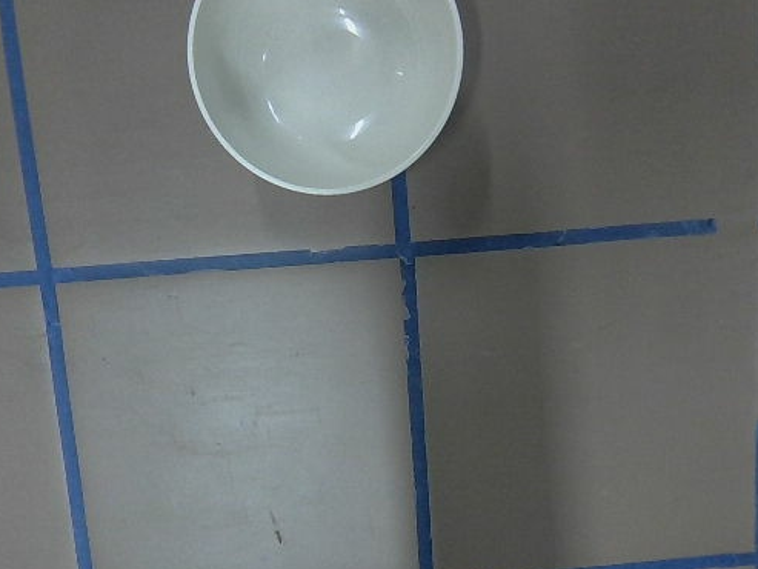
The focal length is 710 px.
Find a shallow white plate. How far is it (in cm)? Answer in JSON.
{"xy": [328, 63], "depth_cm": 45.7}
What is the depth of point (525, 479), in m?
0.50
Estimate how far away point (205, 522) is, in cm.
50.0
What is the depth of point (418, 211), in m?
0.47
